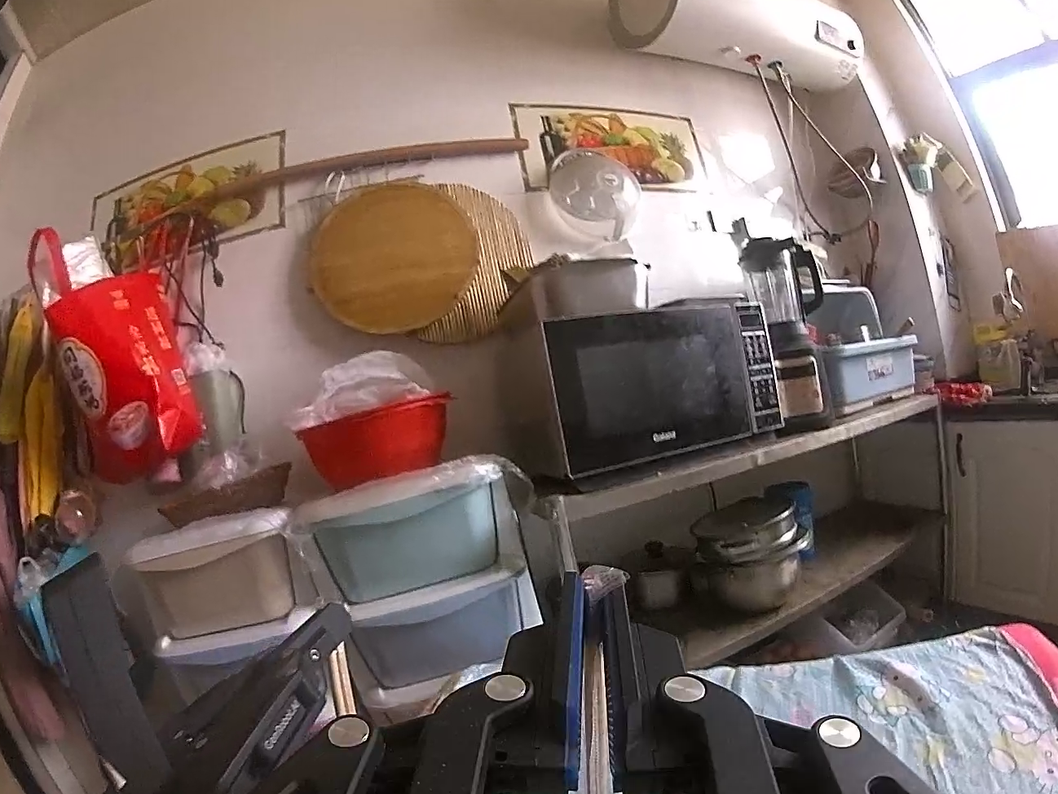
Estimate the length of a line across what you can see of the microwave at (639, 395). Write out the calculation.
Physical span ≈ 26.3 cm
Endpoints: (639, 310), (639, 463)
Apparent span = 463 - 310 = 153 px
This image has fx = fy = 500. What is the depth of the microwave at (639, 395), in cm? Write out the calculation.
Depth = focal length * physical span / apparent span = 500 * 26.3 / 153 = 85.9 cm
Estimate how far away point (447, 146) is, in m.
0.997
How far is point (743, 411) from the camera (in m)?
0.924
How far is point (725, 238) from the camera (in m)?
1.329
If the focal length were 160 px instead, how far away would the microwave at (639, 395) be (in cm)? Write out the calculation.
Depth = focal length * physical span / apparent span = 160 * 26.3 / 153 = 27.5 cm
